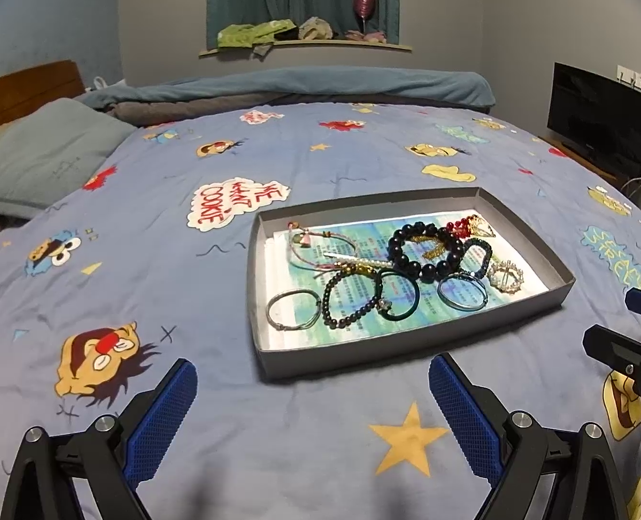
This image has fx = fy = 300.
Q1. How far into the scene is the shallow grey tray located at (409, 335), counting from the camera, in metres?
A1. It's roughly 0.19 m from the lens.

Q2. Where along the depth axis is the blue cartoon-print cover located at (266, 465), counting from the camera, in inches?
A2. Estimated at 6 in.

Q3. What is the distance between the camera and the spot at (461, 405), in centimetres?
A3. Close to 8 cm.

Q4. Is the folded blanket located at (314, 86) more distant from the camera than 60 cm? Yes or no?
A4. Yes.

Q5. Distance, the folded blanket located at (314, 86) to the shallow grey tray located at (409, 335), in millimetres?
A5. Looks like 1129 mm.

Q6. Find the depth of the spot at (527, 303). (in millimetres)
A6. 201 mm or so.

